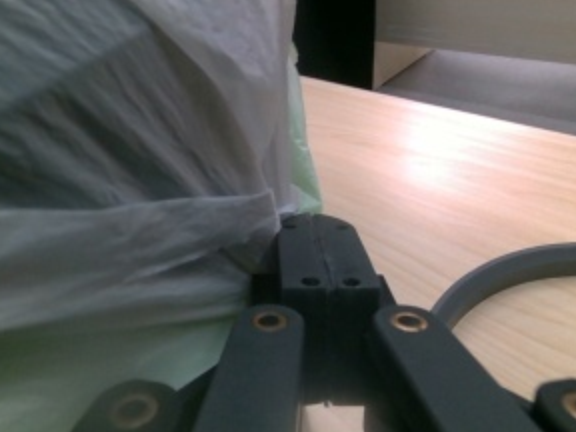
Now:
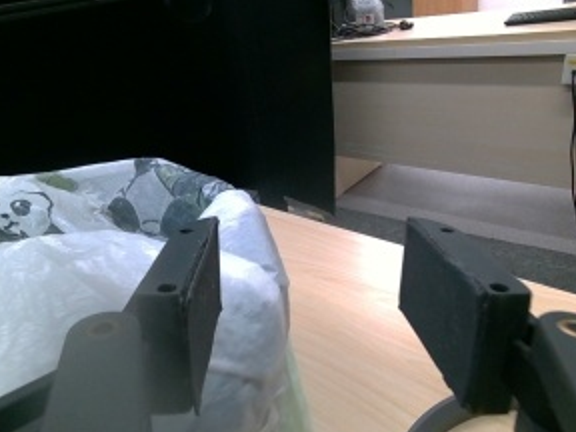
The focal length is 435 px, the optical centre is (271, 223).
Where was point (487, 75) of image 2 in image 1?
out of view
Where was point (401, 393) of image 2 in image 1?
[438, 256]
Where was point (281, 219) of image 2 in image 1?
[308, 84]
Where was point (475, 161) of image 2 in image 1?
[537, 41]
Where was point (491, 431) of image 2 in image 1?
[544, 295]
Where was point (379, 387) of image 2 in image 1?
[413, 250]
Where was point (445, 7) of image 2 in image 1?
out of view
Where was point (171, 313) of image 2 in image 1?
on the gripper
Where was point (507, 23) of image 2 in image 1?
out of view
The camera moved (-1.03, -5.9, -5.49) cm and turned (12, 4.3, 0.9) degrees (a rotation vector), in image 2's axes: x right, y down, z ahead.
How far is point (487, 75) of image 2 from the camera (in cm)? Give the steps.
Same point in image 1: out of view, so can't triangulate
Estimated depth ≈ 138.2 cm
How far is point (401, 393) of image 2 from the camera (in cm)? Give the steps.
Same point in image 1: (438, 256)
Lens distortion: small
With the camera's turn undone = (438, 256) rotated by (-12, -4.3, -0.9) degrees = (408, 346)
Disparity in y = 346 − 393 = -47 px
Pixels from centre = 346 − 223 = 123 px
Depth = (focal length × move down − pixels from centre × move ahead) ÷ disparity = (435 × (-5.9) − 123 × (-5.49)) ÷ (-47) = (-2566.5 − (-675.27)) ÷ (-47) = -1891.23 ÷ (-47) = 40.2 cm
